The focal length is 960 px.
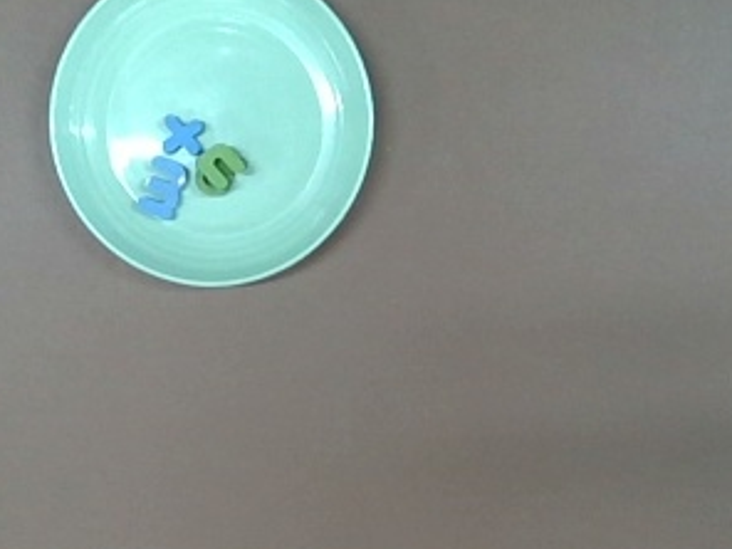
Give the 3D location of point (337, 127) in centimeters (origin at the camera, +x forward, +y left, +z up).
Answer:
(61.1, 1.9, 9.1)

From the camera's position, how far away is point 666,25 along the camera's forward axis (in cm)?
63.1

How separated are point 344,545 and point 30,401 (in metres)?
0.23

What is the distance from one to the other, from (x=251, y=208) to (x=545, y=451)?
252 millimetres

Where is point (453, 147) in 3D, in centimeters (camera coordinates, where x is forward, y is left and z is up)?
(62.7, -5.5, 8.0)

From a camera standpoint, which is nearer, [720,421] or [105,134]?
[105,134]

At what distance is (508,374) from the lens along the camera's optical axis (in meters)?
0.64

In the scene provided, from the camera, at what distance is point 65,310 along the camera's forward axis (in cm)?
61.8

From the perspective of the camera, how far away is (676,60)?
633 millimetres

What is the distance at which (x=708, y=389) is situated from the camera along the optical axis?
646mm

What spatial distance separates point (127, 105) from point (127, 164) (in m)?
0.04

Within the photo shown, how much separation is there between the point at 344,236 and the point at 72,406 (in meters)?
0.21

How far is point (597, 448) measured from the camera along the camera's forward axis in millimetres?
644

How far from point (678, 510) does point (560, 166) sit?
24.4 cm

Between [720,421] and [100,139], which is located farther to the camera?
[720,421]

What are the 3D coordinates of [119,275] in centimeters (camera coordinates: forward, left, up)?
(61.9, 16.1, -0.1)

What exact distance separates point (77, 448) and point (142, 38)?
0.27m

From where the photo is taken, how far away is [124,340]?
621 mm

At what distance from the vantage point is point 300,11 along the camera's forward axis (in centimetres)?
60.0

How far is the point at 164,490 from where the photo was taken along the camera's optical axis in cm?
62.8
